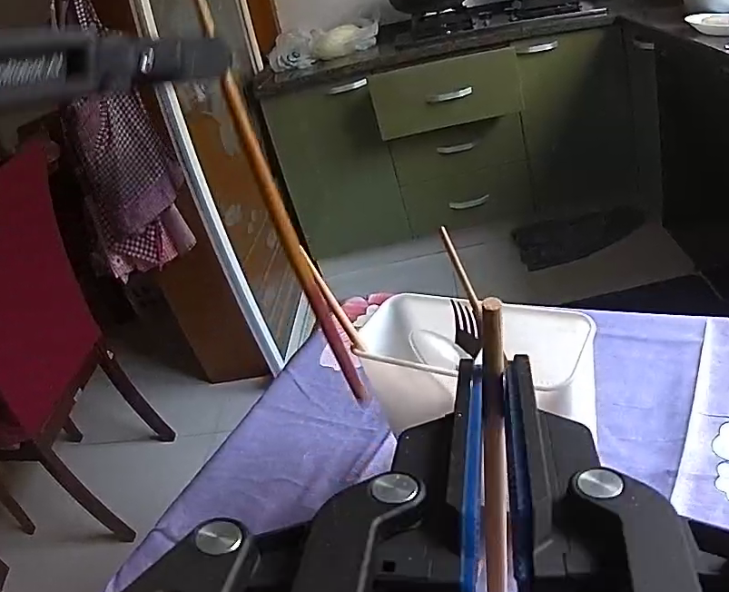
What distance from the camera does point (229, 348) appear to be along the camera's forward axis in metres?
1.77

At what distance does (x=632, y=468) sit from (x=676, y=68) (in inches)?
51.33

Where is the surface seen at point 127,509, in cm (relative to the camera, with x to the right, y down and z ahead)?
(-73.8, 64.1, 149.9)

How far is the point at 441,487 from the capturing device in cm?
8.9

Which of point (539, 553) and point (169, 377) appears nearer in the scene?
point (539, 553)

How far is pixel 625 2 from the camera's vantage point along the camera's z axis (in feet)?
5.62

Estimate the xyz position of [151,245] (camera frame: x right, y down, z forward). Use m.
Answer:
(-0.617, -0.130, 1.521)

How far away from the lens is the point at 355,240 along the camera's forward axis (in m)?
2.16

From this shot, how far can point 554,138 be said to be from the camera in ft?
5.98

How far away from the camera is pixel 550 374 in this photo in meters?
0.29

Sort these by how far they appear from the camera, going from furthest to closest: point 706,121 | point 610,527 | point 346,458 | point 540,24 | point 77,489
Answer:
point 540,24 > point 77,489 > point 706,121 > point 346,458 > point 610,527

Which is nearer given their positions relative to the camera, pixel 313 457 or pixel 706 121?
pixel 313 457

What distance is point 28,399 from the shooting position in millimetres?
1195

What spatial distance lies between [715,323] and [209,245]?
1338 millimetres

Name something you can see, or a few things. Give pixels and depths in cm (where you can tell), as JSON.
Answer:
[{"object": "paler chopstick", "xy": [493, 480]}, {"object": "white plastic caddy", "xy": [561, 362], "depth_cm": 30.0}]

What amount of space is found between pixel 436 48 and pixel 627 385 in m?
1.51

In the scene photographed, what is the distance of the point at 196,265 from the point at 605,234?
141.5cm

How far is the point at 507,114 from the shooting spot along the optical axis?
5.878ft
